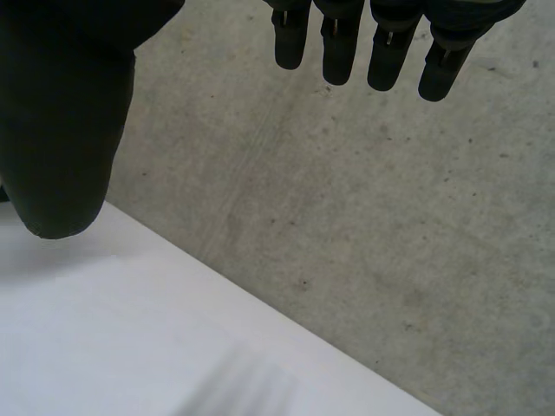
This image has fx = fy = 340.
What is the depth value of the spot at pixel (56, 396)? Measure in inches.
Approx. 11.6 inches.
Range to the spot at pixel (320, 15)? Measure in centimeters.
Approx. 64.4 centimeters.
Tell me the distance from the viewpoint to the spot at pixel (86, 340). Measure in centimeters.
Approx. 36.7 centimeters.
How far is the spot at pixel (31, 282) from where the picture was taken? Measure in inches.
Approx. 16.2 inches.
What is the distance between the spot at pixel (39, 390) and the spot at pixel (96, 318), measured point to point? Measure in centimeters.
Approx. 11.7 centimeters.
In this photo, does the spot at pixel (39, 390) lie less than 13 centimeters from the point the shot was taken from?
No.
